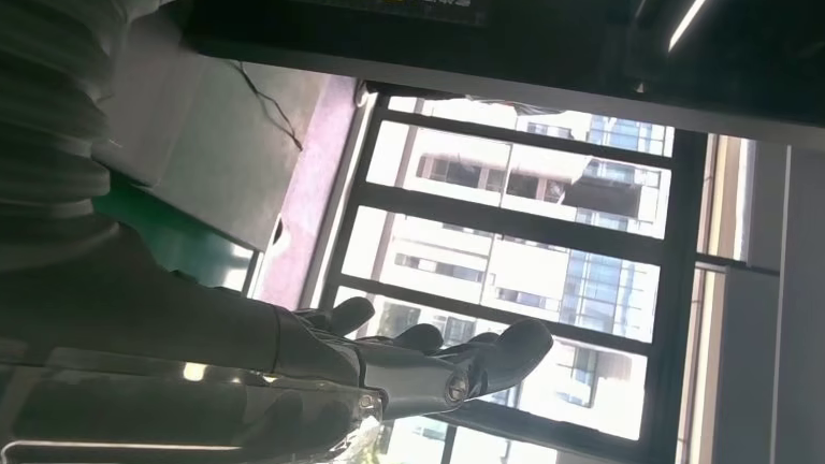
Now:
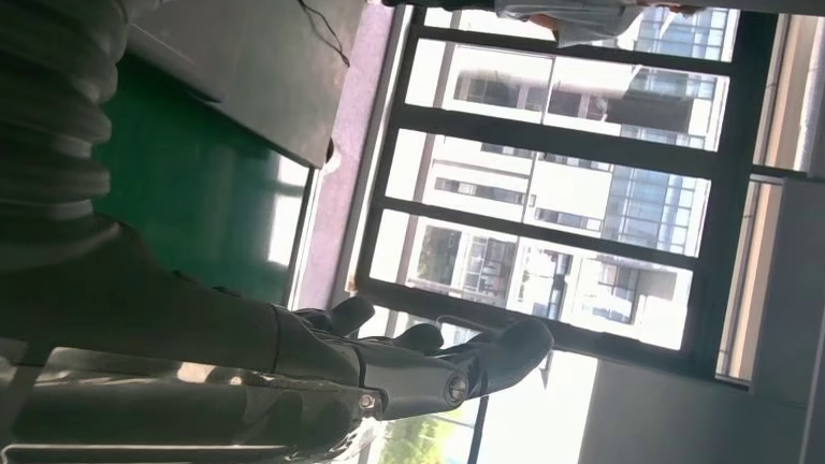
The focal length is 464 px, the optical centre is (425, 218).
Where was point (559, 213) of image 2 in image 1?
[518, 292]
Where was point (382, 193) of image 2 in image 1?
[339, 270]
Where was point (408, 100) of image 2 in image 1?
[369, 178]
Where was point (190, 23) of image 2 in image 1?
[123, 109]
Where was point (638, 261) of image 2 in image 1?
[594, 345]
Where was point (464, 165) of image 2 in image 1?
[424, 243]
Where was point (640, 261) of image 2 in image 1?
[596, 345]
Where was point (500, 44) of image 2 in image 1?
[460, 129]
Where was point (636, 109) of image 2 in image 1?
[590, 193]
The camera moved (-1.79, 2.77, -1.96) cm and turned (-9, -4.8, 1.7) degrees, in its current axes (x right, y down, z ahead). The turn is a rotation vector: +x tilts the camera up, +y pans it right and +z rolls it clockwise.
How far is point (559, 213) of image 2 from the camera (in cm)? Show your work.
In image 1: (518, 292)
Lens distortion: small
Without the rotation = (518, 292) rotated by (9, 4.8, -1.7) degrees = (559, 216)
Shift in y = 216 - 213 = 3 px, too small to triangulate
Depth by eye ~ 257.6 cm
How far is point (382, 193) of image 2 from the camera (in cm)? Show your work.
In image 1: (339, 270)
Lens distortion: small
Without the rotation = (339, 270) rotated by (9, 4.8, -1.7) degrees = (380, 199)
Shift in y = 199 - 193 = 6 px, too small to triangulate
Depth by eye ~ 283.8 cm
